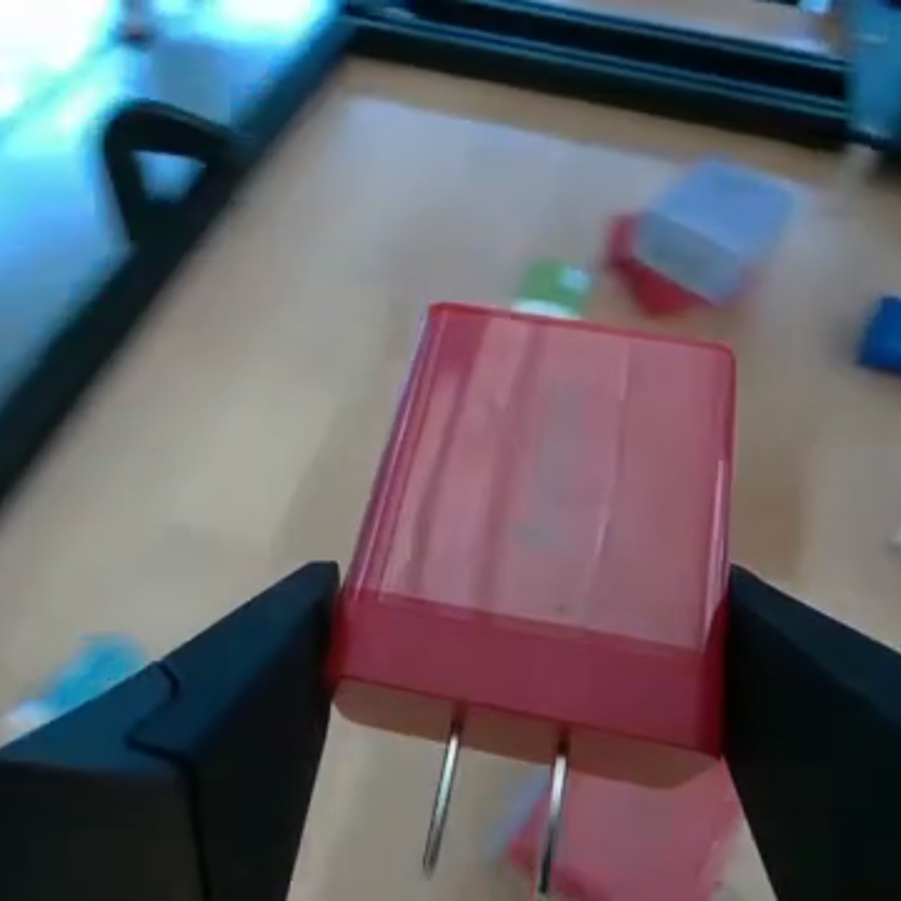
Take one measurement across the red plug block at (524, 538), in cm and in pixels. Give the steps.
Actual span ≈ 4.4 cm
Edges: (369, 512), (727, 572)
Span in the image = √((727 - 369)² + (572 - 512)²) = 363 px
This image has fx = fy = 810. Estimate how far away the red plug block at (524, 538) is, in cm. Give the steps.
Depth = focal length × actual span / span in the image = 810 × 4.4 / 363 = 9.8 cm
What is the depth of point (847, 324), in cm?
37.7
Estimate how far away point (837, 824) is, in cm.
7.3
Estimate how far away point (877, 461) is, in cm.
32.9
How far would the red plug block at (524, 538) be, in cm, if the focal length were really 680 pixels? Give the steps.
Depth = focal length × actual span / span in the image = 680 × 4.4 / 363 = 8.2 cm
